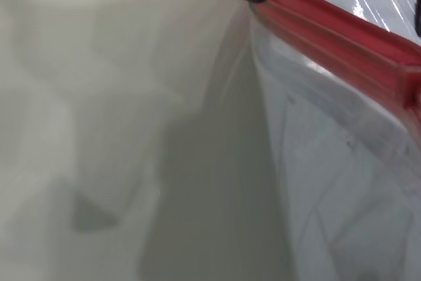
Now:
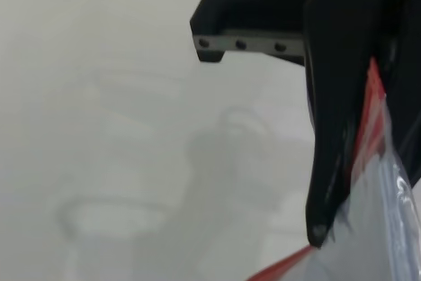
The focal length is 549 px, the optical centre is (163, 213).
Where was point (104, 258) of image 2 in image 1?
[43, 77]
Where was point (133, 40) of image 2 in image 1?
out of view
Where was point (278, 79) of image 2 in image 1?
out of view
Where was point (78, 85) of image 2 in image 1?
out of view
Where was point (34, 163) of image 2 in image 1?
out of view
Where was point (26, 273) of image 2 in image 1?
out of view
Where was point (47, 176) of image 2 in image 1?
out of view
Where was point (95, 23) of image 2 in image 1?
out of view
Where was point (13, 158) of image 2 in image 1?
out of view
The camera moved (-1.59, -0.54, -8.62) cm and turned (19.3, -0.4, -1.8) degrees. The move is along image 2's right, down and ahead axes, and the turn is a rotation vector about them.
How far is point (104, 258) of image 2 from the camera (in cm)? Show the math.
Match in image 1: (43, 77)
Lens distortion: small
With the camera's turn undone = (43, 77) rotated by (-19.3, 0.4, 1.8) degrees = (51, 261)
Disparity in x = 51 - 104 = -53 px
Pixels from centre = 51 - 163 = -112 px
Depth = (focal length * move right - pixels from centre * move ahead) / disparity = (549 * (-1.59) - (-112) * (-8.62)) / (-53) = (-872.91 - 965.44) / (-53) = -1838.35 / (-53) = 34.7 cm
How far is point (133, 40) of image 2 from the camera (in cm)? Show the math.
Match in image 1: out of view, so can't triangulate
Depth by eye ~ 49.5 cm
